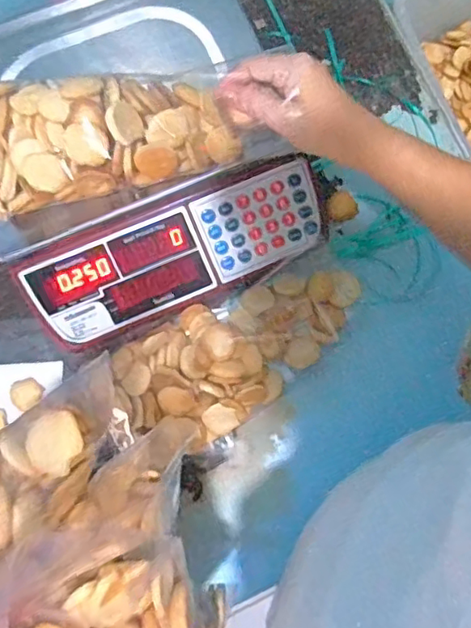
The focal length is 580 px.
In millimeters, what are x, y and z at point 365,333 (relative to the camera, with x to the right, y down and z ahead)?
(134, 19, 592)

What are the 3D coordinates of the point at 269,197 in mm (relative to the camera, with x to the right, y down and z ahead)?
(32, -112, 551)

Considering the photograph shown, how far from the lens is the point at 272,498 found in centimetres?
58.8

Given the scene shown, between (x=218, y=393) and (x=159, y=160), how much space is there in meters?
0.234

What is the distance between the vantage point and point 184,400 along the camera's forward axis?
571 millimetres

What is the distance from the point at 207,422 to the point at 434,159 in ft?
1.063

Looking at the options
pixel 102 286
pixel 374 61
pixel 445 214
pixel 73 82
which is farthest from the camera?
pixel 374 61

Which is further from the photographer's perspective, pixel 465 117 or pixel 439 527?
pixel 465 117

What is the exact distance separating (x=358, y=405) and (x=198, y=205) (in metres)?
0.253

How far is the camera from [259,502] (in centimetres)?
58.8

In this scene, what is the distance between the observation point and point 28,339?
24.66 inches

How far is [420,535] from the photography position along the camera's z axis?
0.287m

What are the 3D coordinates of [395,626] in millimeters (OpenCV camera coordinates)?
(71, 136, 266)

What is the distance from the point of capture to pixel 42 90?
47.1 centimetres

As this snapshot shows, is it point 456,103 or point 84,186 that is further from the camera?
point 456,103

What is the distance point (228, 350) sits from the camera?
0.578 meters

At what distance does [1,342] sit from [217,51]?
0.370m

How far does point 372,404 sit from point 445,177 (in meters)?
0.262

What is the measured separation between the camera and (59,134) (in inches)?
18.09

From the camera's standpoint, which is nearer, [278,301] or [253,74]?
[253,74]

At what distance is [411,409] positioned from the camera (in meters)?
0.585

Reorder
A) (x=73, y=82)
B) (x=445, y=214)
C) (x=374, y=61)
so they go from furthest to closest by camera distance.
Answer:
(x=374, y=61) > (x=73, y=82) > (x=445, y=214)

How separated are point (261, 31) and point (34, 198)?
13.19 inches
